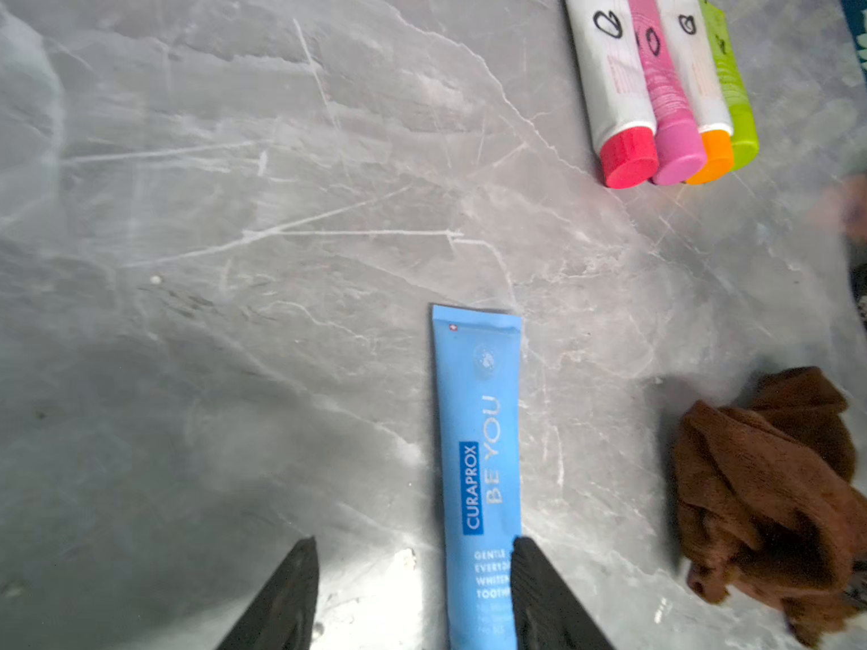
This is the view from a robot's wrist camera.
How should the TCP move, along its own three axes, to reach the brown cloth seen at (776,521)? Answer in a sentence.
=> The gripper should go 0.162 m right, 0.060 m down and 0.058 m forward.
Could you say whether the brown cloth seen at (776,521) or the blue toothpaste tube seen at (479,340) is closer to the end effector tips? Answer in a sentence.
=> The answer is the blue toothpaste tube.
